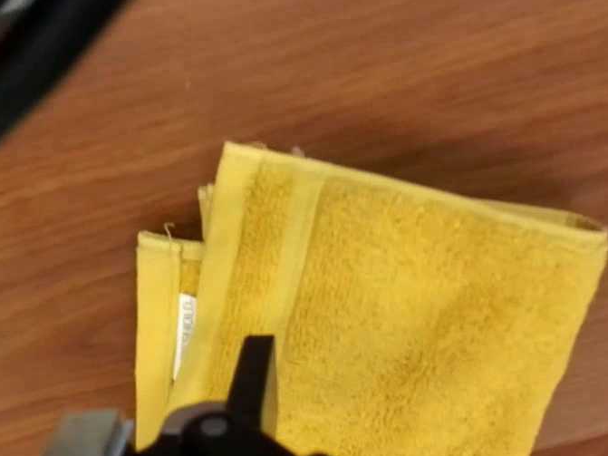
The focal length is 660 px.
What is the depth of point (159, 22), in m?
0.238
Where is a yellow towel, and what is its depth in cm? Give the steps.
Pixel: (418, 287)
Opposite edges: (138, 287), (561, 375)
Size in pixels = sqrt((561 - 138)**2 + (375 - 287)**2) = 432 px
Physical size ~ 16.9 cm
Distance from the camera = focal length * physical size / size in pixels = 660 * 16.9 / 432 = 25.8 cm
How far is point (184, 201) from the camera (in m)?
0.263
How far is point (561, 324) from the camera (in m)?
0.247
